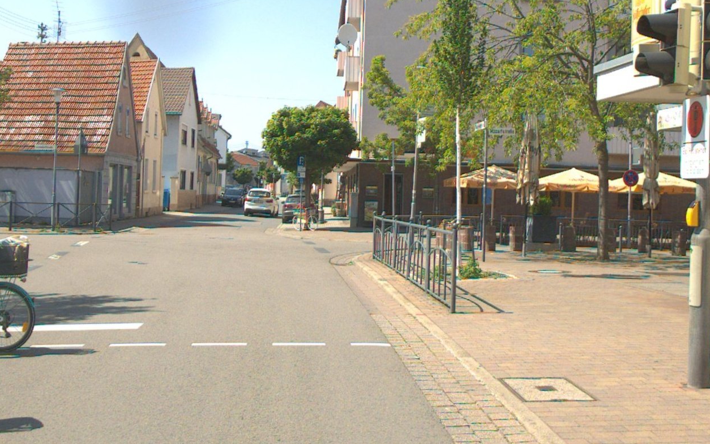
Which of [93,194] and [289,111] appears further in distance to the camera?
[289,111]

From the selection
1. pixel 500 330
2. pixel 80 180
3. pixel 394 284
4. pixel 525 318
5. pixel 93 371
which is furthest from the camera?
pixel 80 180

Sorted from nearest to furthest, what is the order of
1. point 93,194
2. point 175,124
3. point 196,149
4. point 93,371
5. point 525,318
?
point 93,371
point 525,318
point 93,194
point 175,124
point 196,149

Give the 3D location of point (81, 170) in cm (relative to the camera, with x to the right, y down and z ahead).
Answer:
(-1134, -203, 3742)

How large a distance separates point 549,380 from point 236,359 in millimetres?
2664

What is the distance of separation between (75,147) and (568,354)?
1276 inches

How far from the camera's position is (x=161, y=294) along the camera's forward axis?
13577mm

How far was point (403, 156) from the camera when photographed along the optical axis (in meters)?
40.8

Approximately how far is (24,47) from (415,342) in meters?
37.1

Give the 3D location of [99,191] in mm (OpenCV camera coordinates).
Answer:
(-10434, -1191, 37013)

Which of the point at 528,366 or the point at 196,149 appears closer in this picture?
the point at 528,366

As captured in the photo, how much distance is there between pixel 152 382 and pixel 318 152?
101 feet

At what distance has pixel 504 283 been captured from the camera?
1450cm

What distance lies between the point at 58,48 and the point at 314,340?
35.7 meters

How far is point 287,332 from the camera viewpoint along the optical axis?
940 centimetres

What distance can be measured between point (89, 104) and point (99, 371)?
33.4m

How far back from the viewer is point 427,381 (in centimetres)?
714

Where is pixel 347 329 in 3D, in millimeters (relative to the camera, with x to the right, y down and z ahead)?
(-76, 1085, 9790)

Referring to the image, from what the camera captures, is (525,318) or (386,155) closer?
(525,318)

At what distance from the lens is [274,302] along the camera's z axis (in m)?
12.3

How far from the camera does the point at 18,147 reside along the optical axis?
37908 millimetres

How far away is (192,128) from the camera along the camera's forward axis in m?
63.2

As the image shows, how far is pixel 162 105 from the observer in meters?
49.5
